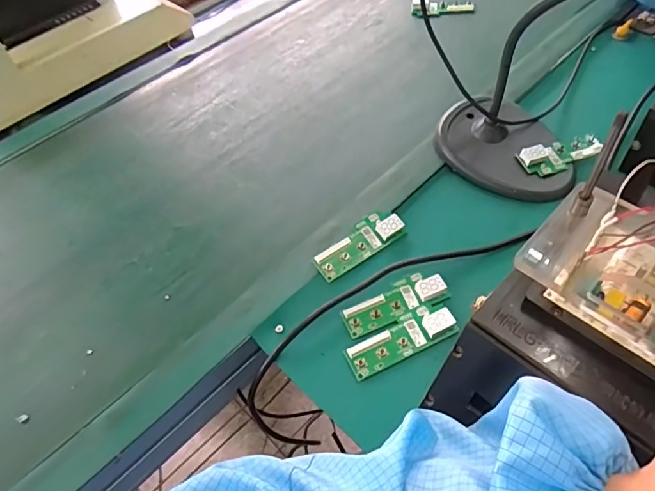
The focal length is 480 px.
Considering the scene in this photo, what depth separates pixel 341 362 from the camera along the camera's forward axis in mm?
413

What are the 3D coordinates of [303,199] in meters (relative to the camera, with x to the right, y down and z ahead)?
(-0.026, -0.051, 0.538)

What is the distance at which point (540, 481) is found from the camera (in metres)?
0.204

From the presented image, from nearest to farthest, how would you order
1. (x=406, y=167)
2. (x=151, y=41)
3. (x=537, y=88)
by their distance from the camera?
1. (x=406, y=167)
2. (x=537, y=88)
3. (x=151, y=41)

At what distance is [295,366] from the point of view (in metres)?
0.415

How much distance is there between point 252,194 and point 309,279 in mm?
142

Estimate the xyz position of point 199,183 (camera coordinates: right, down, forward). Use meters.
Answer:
(-0.148, -0.072, 0.570)

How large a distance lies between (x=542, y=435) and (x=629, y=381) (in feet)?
0.415

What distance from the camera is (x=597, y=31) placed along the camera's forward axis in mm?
673

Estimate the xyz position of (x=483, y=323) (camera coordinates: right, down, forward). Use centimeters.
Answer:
(11.2, 5.6, 33.7)

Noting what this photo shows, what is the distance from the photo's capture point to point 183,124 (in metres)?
0.655

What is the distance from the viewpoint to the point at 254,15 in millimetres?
832

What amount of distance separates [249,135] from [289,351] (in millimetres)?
323

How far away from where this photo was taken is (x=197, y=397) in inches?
16.95

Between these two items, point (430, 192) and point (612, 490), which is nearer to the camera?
point (612, 490)

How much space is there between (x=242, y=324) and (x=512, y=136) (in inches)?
14.27

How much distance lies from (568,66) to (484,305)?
46.6 centimetres

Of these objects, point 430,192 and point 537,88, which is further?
point 537,88

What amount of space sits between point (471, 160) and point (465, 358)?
0.271 m

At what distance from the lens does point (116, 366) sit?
0.444m

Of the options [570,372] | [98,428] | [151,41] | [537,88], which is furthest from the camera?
[151,41]

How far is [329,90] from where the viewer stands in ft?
2.188

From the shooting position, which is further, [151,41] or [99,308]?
[151,41]
